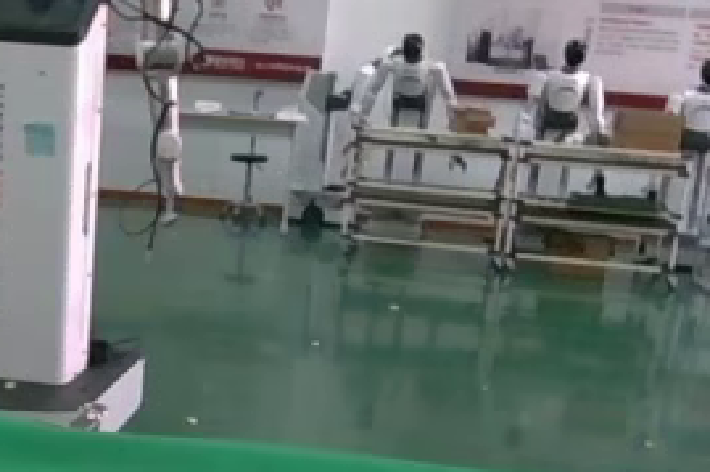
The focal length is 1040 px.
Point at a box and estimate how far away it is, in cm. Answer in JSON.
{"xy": [640, 130], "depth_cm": 557.6}
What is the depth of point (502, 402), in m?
3.68
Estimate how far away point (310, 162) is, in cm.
630.0
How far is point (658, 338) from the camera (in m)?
4.59
